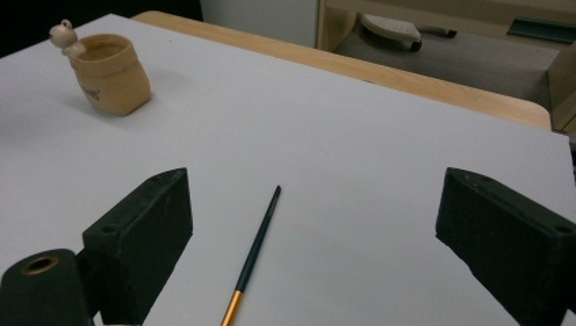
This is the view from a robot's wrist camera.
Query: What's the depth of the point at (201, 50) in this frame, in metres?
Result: It's roughly 0.503 m from the lens.
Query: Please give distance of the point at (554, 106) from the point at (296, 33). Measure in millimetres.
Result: Roughly 1293 mm.
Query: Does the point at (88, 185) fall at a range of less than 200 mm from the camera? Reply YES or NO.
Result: NO
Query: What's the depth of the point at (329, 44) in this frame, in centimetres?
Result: The depth is 167.6 cm.
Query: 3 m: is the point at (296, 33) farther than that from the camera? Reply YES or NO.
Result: NO
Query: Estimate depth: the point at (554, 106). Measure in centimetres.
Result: It's 137.0 cm away.
